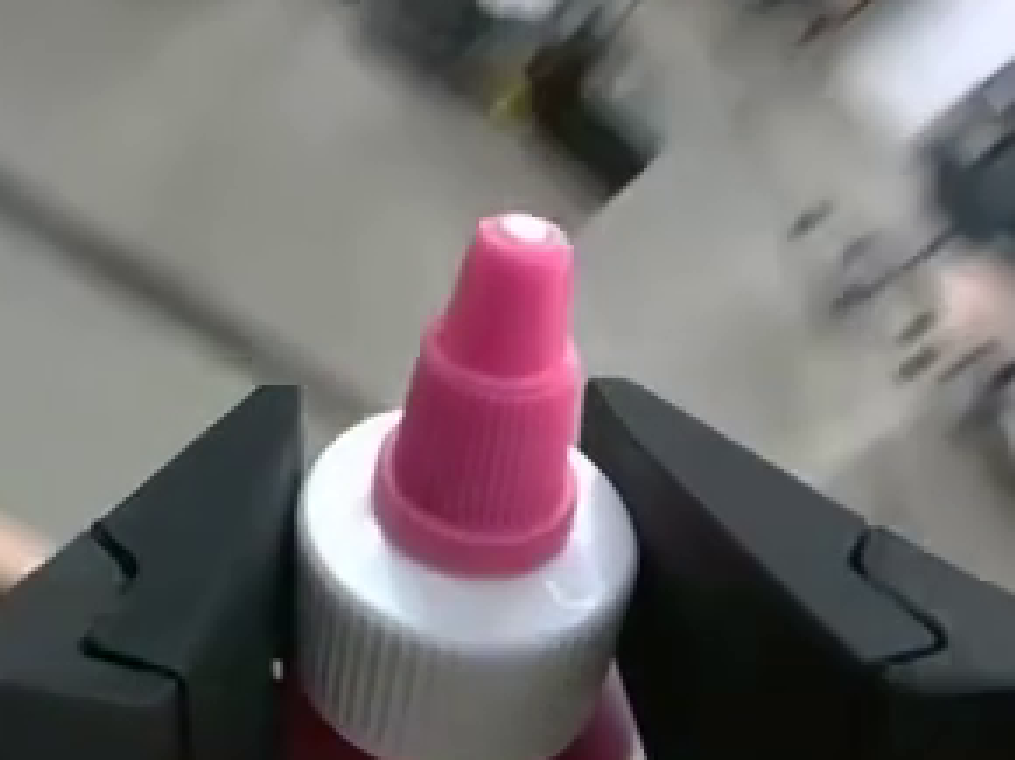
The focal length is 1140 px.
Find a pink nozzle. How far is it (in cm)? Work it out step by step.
Location: (477, 474)
Edges: (416, 369), (575, 422)
Size in the image = √((575 - 416)² + (422 - 369)²) = 168 px
True size ≈ 1.2 cm
Distance = focal length · true size / size in the image = 1140 · 1.2 / 168 = 8.1 cm
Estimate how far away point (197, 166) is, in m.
2.215
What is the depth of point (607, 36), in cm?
353.6
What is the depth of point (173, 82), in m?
2.333
